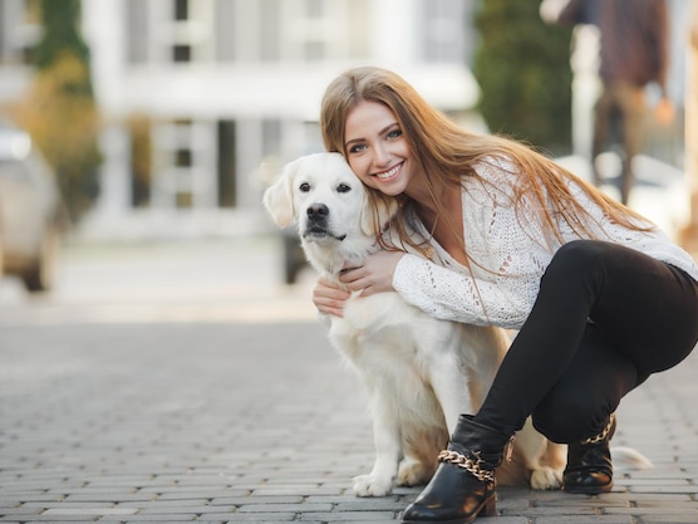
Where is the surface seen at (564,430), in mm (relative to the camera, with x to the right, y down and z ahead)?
(630, 492, 3968)

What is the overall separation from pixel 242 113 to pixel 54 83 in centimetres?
507

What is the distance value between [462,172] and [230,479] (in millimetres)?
1314

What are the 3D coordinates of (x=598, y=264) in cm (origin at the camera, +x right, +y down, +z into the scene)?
(72, 1, 389)

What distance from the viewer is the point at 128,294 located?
15.2 m

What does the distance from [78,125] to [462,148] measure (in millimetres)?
27689

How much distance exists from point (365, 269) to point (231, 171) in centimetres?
2930

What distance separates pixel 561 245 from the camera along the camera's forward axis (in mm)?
4138

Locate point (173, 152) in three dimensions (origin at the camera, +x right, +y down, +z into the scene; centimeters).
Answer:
(-438, -273, 3381)

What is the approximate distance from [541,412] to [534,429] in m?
0.38

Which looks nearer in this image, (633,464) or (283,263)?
(633,464)

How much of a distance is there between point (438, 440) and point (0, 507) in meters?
1.39

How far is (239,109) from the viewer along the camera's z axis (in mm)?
33980

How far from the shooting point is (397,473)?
172 inches

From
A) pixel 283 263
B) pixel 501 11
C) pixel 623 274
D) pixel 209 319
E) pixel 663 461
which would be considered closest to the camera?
pixel 623 274

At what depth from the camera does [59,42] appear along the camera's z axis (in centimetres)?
3264

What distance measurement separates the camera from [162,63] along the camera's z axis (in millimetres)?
34403

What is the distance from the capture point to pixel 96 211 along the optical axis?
1312 inches

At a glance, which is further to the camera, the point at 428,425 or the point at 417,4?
the point at 417,4

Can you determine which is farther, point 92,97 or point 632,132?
point 92,97

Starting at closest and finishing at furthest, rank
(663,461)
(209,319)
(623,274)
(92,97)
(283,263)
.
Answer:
(623,274) → (663,461) → (209,319) → (283,263) → (92,97)

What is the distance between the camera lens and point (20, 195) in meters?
13.4

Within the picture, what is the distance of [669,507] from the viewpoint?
3.92 metres
